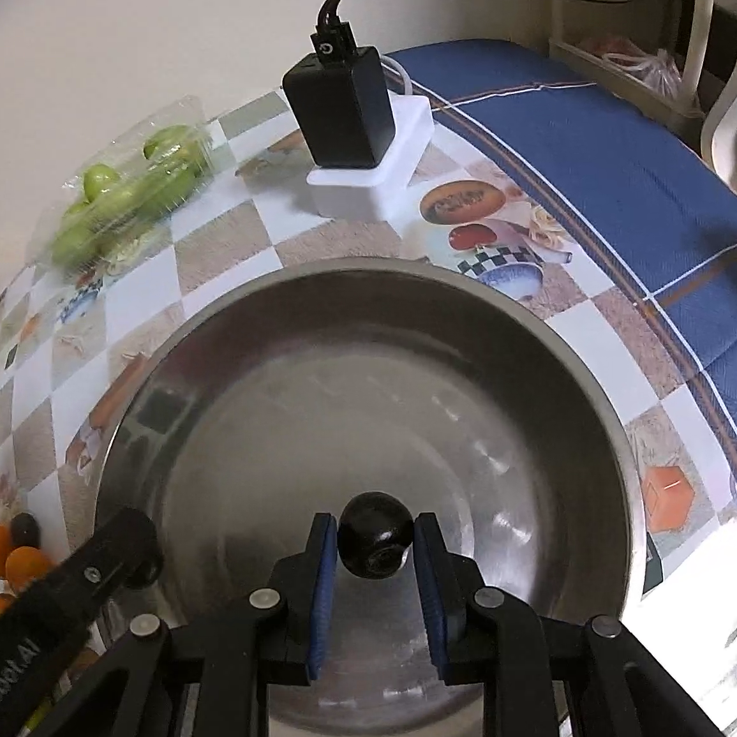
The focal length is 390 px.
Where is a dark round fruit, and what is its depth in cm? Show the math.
Location: (377, 526)
Opposite edges: (375, 492), (375, 579)
Size in the image = 579 - 492 = 87 px
Actual size ≈ 2.8 cm
Depth = focal length * actual size / size in the image = 390 * 2.8 / 87 = 12.6 cm
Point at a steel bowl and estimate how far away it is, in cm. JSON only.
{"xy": [327, 381], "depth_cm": 17.8}
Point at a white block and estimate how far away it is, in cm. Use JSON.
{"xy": [370, 194], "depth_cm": 18.7}
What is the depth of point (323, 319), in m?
0.175
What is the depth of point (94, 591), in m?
0.093
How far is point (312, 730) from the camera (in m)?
0.133
